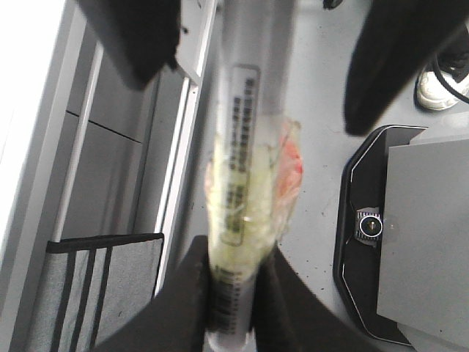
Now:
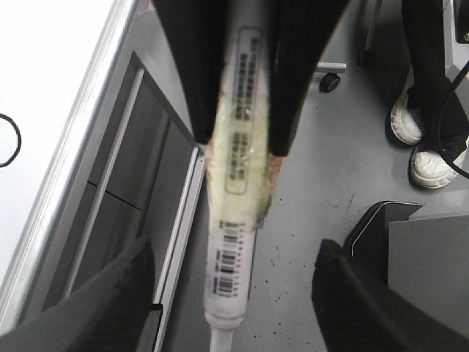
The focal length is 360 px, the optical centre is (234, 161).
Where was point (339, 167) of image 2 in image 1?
[342, 91]
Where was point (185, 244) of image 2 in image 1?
[183, 173]
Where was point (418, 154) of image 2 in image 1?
[426, 74]
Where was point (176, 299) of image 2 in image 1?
[181, 224]
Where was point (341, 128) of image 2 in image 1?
[346, 49]
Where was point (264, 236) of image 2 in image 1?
hidden
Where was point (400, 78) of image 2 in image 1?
out of view
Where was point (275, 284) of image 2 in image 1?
hidden
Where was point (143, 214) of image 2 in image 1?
[144, 145]
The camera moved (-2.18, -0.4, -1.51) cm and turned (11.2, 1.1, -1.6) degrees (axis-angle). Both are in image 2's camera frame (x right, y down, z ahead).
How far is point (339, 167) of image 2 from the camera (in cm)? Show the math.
Match in image 1: (342, 91)
Lens distortion: small
Without the rotation = (342, 91) rotated by (-11.2, -1.1, 1.6) degrees = (334, 165)
Disparity in x = 334 − 339 = -5 px, too small to triangulate
Estimated depth ≈ 109.3 cm
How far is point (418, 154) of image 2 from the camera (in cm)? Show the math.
Match in image 1: (426, 74)
Lens distortion: small
Without the rotation = (426, 74) rotated by (-11.2, -1.1, 1.6) degrees = (414, 152)
Disparity in x = 414 − 418 = -4 px, too small to triangulate
Estimated depth ≈ 98.1 cm
